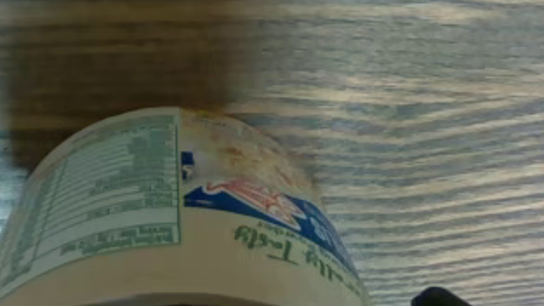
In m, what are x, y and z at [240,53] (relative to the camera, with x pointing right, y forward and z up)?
(-0.006, 0.111, 0.020)

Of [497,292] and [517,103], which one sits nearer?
[517,103]

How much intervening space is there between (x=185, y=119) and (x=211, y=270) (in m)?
0.044

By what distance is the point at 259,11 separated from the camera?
0.108 meters

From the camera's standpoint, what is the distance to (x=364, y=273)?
0.465ft

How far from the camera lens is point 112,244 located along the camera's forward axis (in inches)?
2.86

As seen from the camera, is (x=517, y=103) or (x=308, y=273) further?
(x=517, y=103)

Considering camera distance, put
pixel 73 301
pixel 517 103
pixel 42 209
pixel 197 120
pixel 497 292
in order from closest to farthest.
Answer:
pixel 73 301 < pixel 42 209 < pixel 197 120 < pixel 517 103 < pixel 497 292

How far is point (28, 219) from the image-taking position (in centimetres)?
8.8

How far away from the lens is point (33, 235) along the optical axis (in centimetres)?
8.1

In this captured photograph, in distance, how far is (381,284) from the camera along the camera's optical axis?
0.472 ft

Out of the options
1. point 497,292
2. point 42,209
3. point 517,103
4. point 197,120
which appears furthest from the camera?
point 497,292

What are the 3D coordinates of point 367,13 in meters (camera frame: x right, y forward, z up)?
(0.019, 0.113, 0.028)

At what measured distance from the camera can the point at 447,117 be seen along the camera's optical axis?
127 millimetres

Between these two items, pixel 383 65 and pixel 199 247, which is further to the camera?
pixel 383 65

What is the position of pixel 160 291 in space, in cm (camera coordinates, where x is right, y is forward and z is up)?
(-1.3, 6.5, -1.6)

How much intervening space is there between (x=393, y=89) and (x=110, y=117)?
2.33 inches

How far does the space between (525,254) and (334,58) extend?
0.073m

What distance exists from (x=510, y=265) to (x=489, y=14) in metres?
0.064

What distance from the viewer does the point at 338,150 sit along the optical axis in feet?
0.411

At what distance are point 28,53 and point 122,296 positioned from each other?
0.199 ft

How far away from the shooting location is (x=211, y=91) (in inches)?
4.48

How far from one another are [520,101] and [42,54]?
10.1cm
